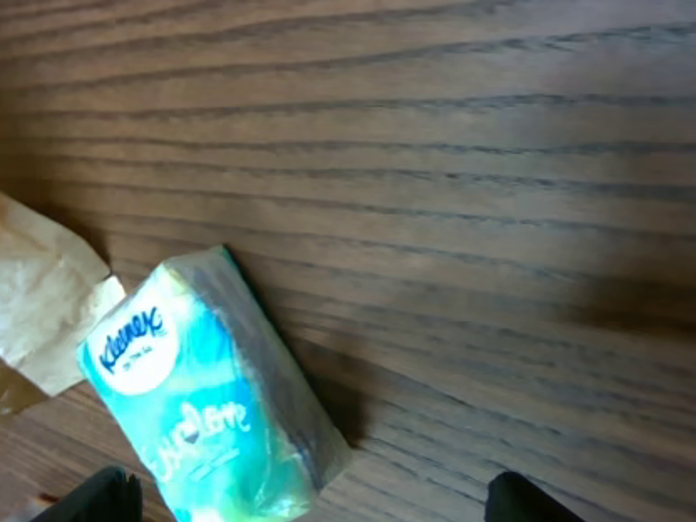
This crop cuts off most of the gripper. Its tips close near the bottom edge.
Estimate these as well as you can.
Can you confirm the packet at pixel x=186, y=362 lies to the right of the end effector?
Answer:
no
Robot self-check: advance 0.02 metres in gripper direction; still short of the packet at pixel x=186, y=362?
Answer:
yes
